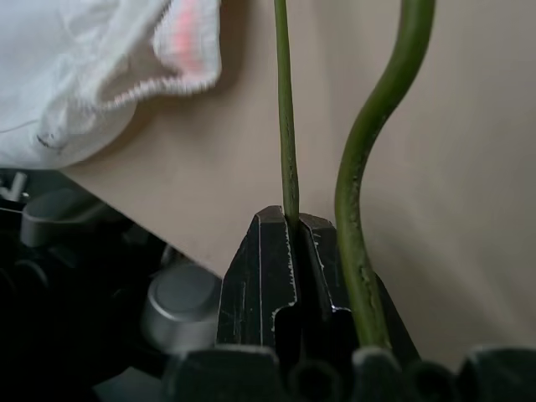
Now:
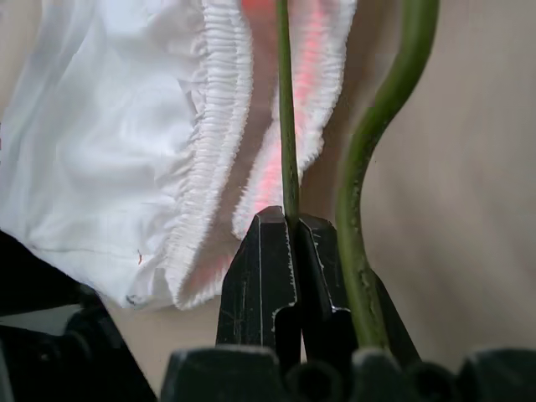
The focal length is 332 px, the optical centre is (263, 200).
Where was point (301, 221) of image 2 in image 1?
on the gripper
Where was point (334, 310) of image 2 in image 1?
on the gripper
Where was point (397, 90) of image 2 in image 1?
on the gripper
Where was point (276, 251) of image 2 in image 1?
on the gripper
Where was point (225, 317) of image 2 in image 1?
on the gripper
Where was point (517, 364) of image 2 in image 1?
on the gripper
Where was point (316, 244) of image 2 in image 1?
on the gripper
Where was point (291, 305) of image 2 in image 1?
on the gripper
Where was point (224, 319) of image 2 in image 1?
on the gripper
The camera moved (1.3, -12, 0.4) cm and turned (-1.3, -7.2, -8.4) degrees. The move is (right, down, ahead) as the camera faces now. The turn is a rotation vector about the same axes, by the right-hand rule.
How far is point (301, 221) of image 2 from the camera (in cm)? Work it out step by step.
In image 1: it moves with the camera, so can't triangulate
Depth by eye ≈ 7.9 cm
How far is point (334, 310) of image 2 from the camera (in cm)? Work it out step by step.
In image 1: it moves with the camera, so can't triangulate
Depth by eye ≈ 5.7 cm
